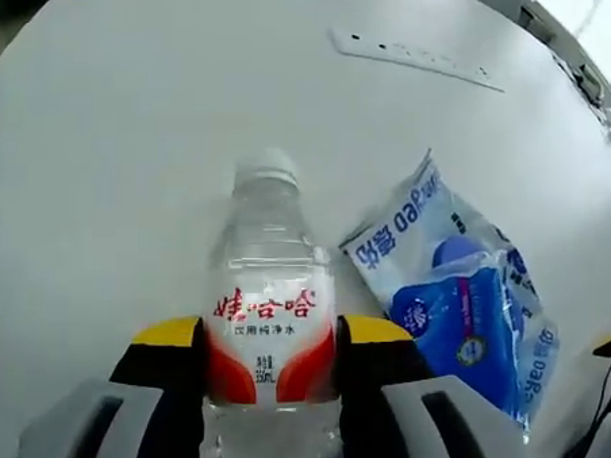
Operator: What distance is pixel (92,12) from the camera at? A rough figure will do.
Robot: 21 cm
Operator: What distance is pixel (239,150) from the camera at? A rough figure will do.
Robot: 18 cm
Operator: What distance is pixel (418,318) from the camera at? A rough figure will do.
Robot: 14 cm
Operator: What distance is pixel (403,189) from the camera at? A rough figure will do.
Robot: 17 cm
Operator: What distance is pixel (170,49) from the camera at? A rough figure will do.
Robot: 20 cm
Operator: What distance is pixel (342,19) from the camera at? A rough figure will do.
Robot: 28 cm
